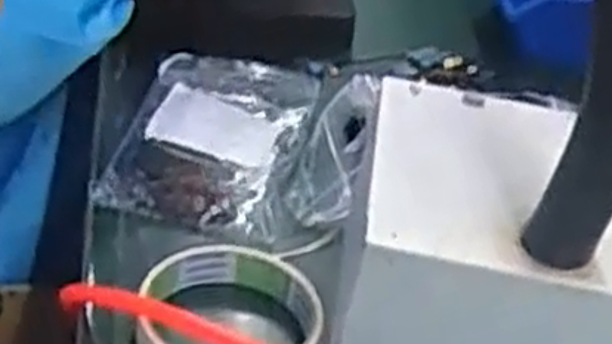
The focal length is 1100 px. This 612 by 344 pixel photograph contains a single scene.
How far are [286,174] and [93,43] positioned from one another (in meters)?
0.131

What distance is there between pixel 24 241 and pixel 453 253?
42.4 cm

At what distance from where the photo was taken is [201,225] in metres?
0.589

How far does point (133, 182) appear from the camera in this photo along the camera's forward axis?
61.4cm

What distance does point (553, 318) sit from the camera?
1.485ft

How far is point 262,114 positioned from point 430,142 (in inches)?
8.20

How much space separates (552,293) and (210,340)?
0.480ft

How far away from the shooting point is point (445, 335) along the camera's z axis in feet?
1.526

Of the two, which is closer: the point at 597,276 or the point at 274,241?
the point at 597,276

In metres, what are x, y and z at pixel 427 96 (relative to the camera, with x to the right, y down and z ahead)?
(0.058, -0.036, 0.530)

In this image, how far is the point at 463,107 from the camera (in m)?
0.525

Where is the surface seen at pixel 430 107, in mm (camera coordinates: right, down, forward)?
(58, -30, 523)

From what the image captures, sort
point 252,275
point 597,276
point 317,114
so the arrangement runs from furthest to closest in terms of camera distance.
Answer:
point 317,114
point 252,275
point 597,276

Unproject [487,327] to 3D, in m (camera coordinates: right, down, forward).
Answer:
(0.075, 0.064, 0.460)

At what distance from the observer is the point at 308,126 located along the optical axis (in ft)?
2.217

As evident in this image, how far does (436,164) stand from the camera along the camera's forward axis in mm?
481

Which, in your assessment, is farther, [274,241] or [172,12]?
[172,12]

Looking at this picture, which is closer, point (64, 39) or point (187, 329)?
point (187, 329)

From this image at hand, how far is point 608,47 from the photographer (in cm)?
39.8

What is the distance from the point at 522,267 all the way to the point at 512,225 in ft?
0.063

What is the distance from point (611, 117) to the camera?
1.359ft

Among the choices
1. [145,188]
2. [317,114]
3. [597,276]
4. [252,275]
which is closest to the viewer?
[597,276]

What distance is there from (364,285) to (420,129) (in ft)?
0.286
